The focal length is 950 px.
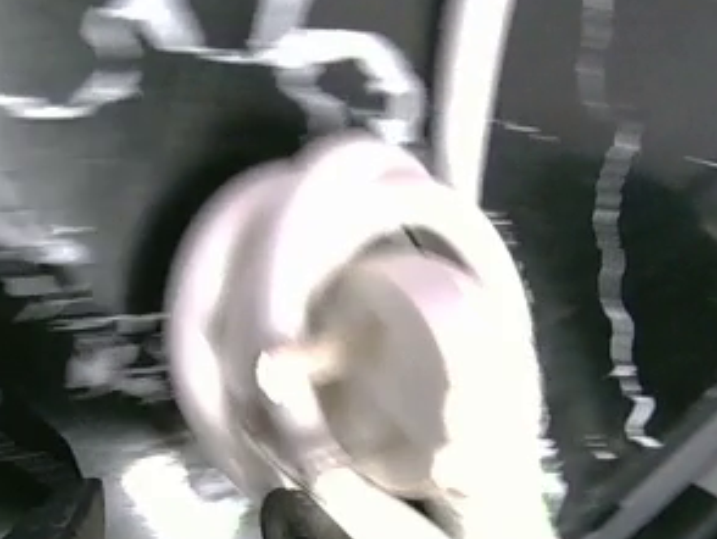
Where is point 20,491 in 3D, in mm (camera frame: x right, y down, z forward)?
(-51, 33, 136)

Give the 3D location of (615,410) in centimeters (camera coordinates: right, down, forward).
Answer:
(5.8, 3.3, 22.7)

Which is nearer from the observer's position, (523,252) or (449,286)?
(449,286)

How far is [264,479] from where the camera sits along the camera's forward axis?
0.151 m

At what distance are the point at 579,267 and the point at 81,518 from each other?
11.5 cm

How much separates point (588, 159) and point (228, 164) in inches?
3.11

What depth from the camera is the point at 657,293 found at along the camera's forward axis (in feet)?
0.721

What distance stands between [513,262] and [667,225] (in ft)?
0.144

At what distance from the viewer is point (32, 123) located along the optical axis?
0.120 meters

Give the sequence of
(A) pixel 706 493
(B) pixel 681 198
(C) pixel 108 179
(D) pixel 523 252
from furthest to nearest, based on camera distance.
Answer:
(A) pixel 706 493, (B) pixel 681 198, (D) pixel 523 252, (C) pixel 108 179

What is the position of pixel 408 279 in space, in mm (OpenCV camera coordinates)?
(7, 2, 141)

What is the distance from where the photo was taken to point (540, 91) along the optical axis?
17.7 centimetres

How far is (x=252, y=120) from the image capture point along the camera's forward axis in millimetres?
141

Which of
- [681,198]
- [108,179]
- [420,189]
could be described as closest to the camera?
[108,179]

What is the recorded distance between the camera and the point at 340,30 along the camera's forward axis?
0.146 metres

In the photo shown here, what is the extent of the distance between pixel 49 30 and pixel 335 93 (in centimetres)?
4.7

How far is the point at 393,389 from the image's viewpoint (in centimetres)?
14.1

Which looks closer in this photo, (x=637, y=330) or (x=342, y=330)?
(x=342, y=330)

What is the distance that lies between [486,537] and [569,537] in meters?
0.073

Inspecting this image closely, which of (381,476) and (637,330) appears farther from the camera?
(637,330)

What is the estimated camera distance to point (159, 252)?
138 millimetres

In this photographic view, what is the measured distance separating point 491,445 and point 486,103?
0.057 metres

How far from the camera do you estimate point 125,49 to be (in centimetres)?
12.5
